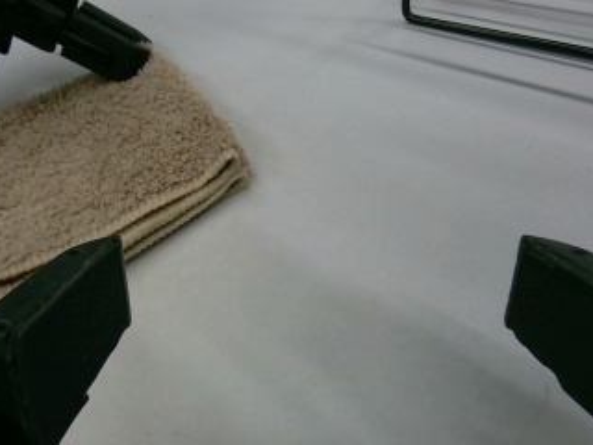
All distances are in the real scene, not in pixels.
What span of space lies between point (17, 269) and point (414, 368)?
0.465ft

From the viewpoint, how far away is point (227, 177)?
6.69 inches

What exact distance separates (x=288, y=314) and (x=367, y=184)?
2.42 inches

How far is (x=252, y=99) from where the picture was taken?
0.207 meters

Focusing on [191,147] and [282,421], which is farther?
[191,147]

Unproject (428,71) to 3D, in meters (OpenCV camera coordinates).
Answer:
(0.063, -0.072, 0.194)

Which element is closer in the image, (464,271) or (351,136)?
(464,271)

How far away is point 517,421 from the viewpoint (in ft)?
0.363

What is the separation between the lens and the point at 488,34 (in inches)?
7.82

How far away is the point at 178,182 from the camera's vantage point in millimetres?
164

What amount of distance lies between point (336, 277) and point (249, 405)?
0.167 feet

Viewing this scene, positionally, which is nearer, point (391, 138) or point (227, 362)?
point (227, 362)

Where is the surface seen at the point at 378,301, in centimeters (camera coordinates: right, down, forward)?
(2.7, 2.6, 13.6)

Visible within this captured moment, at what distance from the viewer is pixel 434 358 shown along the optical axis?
0.403ft

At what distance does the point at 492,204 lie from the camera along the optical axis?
0.488ft

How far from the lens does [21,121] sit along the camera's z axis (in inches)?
8.10

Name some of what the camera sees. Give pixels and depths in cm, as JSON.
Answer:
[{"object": "towel", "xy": [73, 158], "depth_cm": 18.3}]
